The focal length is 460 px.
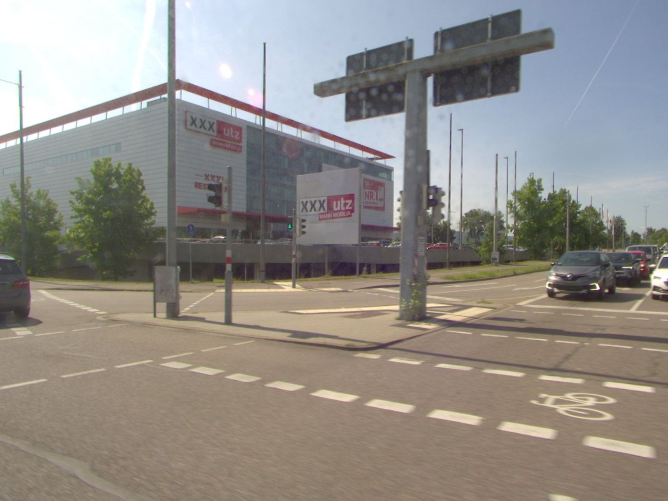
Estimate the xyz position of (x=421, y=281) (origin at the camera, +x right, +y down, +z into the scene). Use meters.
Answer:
(2.10, 0.71, 10.76)

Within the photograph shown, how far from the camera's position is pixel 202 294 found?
738 inches

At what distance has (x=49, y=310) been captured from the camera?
13.2 metres

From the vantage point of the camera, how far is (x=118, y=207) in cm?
3166

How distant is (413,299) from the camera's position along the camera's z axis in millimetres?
10529

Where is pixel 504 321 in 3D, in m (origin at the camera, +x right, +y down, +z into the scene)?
(4.06, 1.63, 10.61)

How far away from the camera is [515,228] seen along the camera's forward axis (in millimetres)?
46373

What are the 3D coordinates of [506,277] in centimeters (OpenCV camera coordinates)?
(1113, 168, 2878)

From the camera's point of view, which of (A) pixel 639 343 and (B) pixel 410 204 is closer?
(A) pixel 639 343

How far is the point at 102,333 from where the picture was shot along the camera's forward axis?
956 cm

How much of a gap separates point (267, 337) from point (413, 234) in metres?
4.09

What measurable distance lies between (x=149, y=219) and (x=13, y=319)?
78.5 feet

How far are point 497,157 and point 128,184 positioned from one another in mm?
29851

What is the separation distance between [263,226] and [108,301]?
882cm

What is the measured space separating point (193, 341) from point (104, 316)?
15.5ft

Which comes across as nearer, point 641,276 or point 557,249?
point 641,276

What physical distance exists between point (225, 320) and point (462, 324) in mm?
5569

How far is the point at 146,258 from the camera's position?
34.6 m

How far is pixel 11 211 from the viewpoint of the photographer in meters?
38.7

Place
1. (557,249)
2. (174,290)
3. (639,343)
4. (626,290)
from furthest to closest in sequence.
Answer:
(557,249) → (626,290) → (174,290) → (639,343)

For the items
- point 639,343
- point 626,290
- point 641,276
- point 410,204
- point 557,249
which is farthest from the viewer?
point 557,249

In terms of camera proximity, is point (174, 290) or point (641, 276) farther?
point (641, 276)

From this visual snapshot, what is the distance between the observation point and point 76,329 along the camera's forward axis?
10077 millimetres
